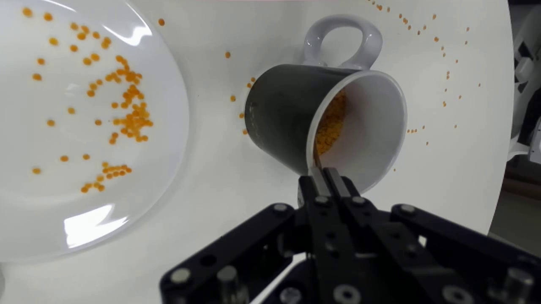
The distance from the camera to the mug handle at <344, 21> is 21.3 centimetres.
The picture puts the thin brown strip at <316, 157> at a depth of 19.0 centimetres.
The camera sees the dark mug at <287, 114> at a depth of 19.6 centimetres.
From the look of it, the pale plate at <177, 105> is 21.3 centimetres from the camera.
